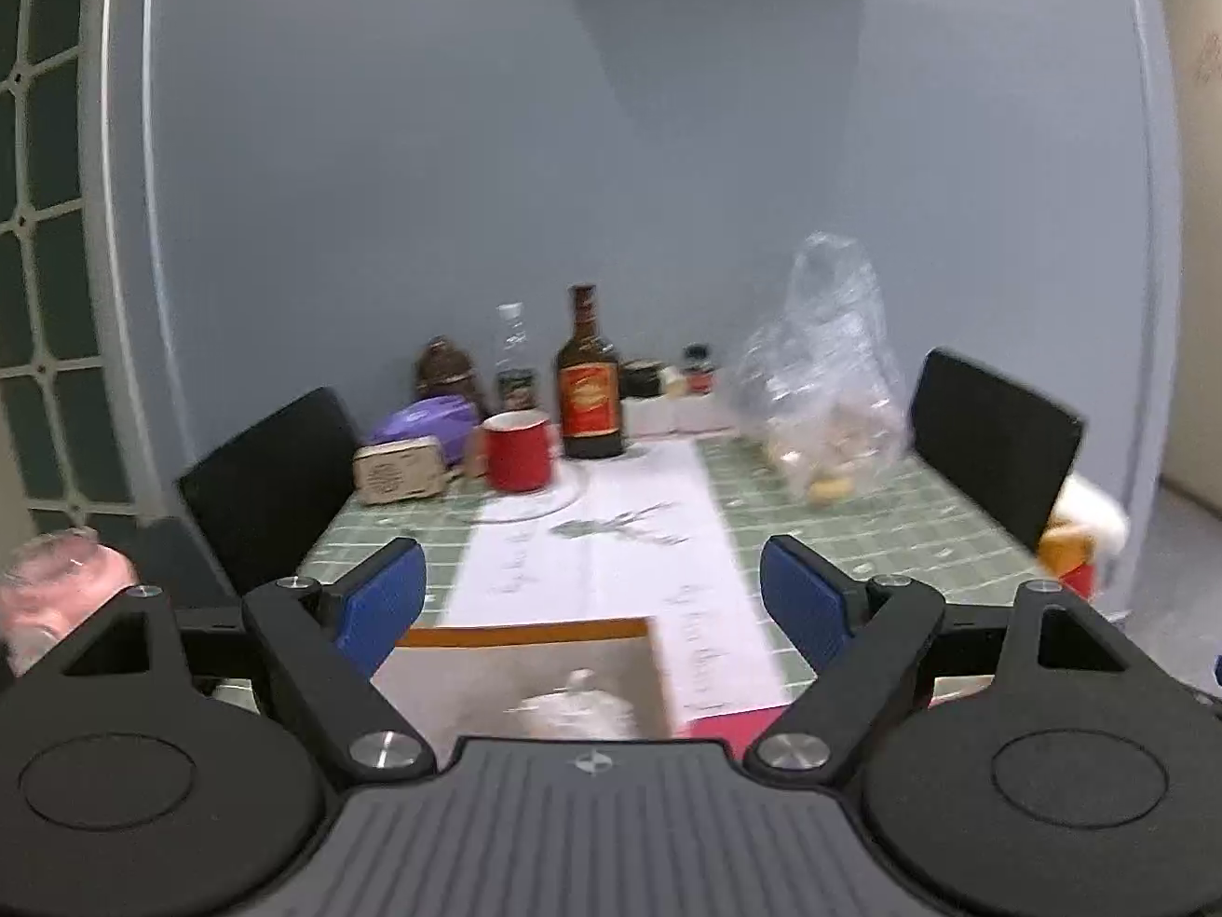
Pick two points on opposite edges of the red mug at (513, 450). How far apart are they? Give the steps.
Physical size ≈ 8.4 cm
Endpoints: (485, 452), (549, 449)
Size in the image = √((549 − 485)² + (452 − 449)²) = 64 px
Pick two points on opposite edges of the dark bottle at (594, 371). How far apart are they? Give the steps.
Physical size ≈ 8.9 cm
Endpoints: (556, 373), (618, 370)
Size in the image = √((618 − 556)² + (373 − 370)²) = 62 px
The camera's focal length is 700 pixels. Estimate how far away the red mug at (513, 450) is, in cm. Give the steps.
Depth = focal length × physical size ÷ size in the image = 700 × 8.4 ÷ 64 = 91.9 cm
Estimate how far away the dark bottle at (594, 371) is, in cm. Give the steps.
Depth = focal length × physical size ÷ size in the image = 700 × 8.9 ÷ 62 = 100.5 cm
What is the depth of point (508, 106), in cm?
106.9
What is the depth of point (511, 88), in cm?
106.2
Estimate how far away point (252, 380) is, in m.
1.17
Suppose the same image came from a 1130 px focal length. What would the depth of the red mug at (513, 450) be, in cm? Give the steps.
Depth = focal length × physical size ÷ size in the image = 1130 × 8.4 ÷ 64 = 148.3 cm
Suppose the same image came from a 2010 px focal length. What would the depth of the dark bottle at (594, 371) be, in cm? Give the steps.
Depth = focal length × physical size ÷ size in the image = 2010 × 8.9 ÷ 62 = 288.5 cm
